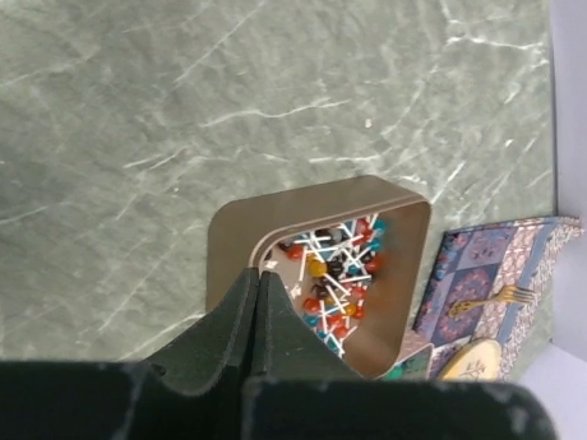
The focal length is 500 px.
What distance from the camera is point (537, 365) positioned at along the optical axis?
1034mm

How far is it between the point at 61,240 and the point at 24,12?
4.89 inches

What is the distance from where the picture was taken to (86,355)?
0.328 meters

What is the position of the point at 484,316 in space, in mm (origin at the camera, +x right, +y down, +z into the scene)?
(280, 143, 737)

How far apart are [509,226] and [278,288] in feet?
2.015

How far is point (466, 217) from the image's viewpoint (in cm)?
59.2

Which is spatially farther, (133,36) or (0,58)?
(133,36)

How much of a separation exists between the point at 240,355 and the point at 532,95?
603mm

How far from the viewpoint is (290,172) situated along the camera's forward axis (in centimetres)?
38.5

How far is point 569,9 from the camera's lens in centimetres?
54.1

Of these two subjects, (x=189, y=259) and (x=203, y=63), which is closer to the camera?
(x=203, y=63)

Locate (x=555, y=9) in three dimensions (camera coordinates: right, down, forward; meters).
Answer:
(0.287, -0.230, 0.548)

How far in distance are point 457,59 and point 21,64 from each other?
1.221 ft

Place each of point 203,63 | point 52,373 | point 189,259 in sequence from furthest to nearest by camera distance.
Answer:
point 189,259 > point 203,63 > point 52,373

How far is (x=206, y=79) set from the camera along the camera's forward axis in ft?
1.018

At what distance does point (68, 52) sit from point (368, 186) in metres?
0.250

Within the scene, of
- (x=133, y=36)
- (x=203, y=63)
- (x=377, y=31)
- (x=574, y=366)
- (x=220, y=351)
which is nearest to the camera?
(x=220, y=351)

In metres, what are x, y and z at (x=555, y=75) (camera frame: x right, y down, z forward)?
(0.322, -0.177, 0.616)

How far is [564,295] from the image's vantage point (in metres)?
0.922

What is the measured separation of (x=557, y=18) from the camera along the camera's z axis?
0.556m

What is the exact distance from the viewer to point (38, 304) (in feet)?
0.963

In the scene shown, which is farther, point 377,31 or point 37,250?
point 377,31

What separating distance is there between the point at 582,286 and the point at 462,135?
0.524m
